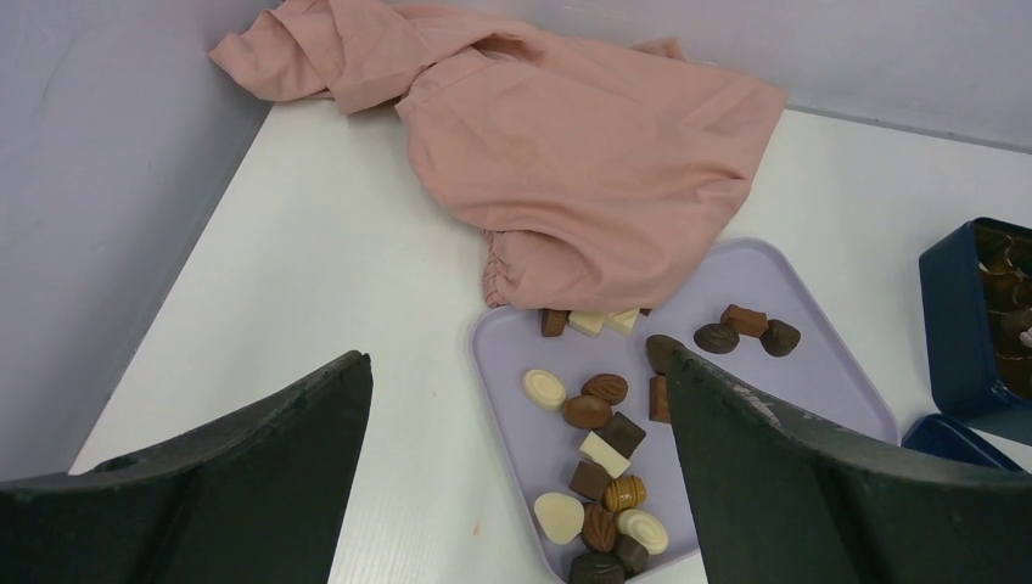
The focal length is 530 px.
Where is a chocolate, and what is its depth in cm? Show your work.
Location: (714, 337)
Endpoints: (694, 338), (739, 338)
Apparent size = 739 - 694 = 45 px
Actual size ≈ 3.7 cm
Distance from the camera = focal length * actual size / apparent size = 530 * 3.7 / 45 = 43.6 cm
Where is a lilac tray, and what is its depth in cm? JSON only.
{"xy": [746, 276], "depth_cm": 48.3}
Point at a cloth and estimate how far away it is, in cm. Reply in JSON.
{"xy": [589, 140], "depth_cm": 48.3}
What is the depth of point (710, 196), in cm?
46.5
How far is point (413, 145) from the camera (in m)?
0.45
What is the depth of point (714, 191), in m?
0.47
